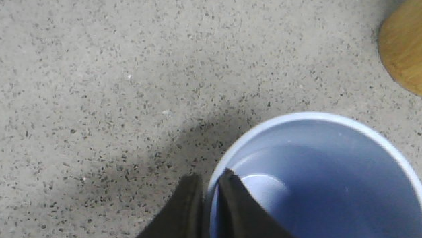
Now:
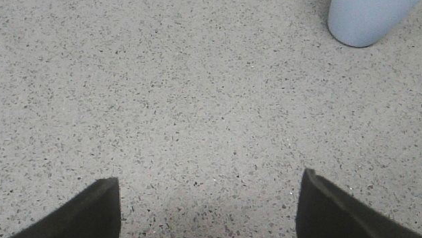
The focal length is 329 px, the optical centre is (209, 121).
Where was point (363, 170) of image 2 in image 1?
out of view
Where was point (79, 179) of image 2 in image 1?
out of view
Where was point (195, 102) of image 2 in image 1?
out of view
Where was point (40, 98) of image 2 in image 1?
out of view
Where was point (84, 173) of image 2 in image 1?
out of view
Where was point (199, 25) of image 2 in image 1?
out of view
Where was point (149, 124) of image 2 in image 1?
out of view
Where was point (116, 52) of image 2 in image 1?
out of view
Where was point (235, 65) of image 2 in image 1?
out of view
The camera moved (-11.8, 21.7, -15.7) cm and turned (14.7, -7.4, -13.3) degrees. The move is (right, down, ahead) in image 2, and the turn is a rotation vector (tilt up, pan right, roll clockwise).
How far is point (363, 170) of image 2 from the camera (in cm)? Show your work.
Same point in image 1: out of view, so can't triangulate
Depth by eye ≈ 26.8 cm
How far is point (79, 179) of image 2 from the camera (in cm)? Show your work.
Same point in image 1: out of view, so can't triangulate
Depth by eye ≈ 24.5 cm
